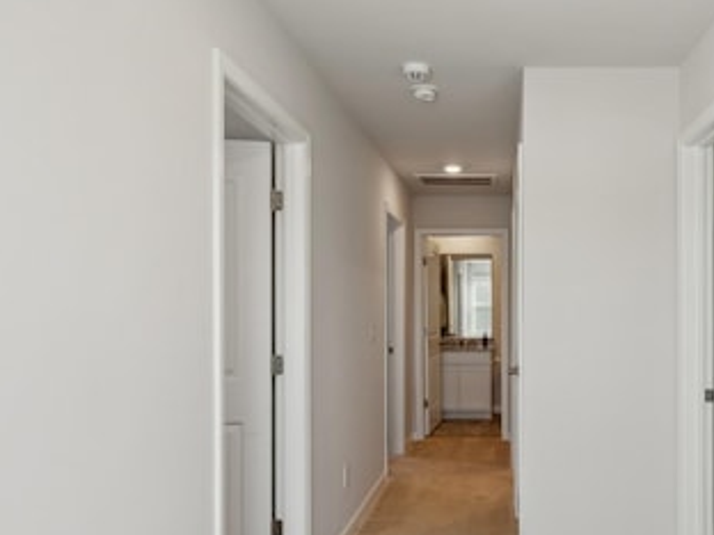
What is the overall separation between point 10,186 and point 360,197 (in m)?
3.26

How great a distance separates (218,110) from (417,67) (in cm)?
128

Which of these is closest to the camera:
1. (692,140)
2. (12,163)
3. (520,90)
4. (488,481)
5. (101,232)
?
(12,163)

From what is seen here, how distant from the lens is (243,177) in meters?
3.22

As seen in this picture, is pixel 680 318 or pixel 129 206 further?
pixel 680 318

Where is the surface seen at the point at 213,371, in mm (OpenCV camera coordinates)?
(-403, 310, 2238)

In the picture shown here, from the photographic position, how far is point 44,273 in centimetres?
149

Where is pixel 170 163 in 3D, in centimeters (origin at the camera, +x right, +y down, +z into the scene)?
(-46, -26, 203)

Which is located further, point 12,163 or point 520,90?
point 520,90

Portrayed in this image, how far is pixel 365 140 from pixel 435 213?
101 inches

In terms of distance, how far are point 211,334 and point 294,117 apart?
1.18 m

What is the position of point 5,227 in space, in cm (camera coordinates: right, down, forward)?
(-58, -6, 139)

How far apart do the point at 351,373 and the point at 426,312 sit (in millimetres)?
3179

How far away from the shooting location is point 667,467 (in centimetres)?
307

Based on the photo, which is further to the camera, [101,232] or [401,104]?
[401,104]

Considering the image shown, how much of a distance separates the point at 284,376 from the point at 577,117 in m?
1.74

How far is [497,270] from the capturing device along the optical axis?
8.61 m

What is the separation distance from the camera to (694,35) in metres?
2.76

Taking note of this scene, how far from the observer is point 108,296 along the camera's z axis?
1708 mm

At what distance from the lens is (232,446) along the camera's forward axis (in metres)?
3.20

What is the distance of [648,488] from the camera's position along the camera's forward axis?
10.1 feet

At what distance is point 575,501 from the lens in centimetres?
316

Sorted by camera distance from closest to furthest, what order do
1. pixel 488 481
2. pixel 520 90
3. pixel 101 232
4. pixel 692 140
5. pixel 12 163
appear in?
1. pixel 12 163
2. pixel 101 232
3. pixel 692 140
4. pixel 520 90
5. pixel 488 481
